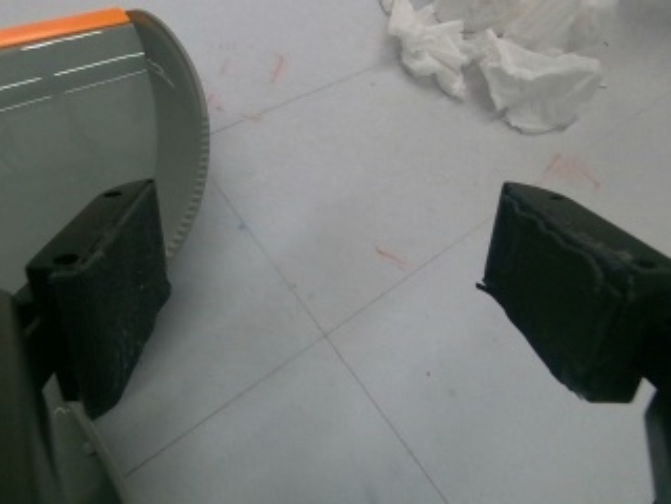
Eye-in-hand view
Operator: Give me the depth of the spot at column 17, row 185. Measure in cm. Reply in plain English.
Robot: The depth of the spot at column 17, row 185 is 14.5 centimetres.
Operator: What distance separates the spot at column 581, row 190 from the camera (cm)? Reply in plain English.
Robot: The spot at column 581, row 190 has a depth from the camera of 21.4 centimetres.
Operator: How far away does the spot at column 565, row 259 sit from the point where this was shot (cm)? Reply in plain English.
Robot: Looking through the camera, the spot at column 565, row 259 is about 8.7 centimetres away.
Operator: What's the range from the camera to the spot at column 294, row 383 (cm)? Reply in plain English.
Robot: Measured from the camera, the spot at column 294, row 383 is 14.2 centimetres away.
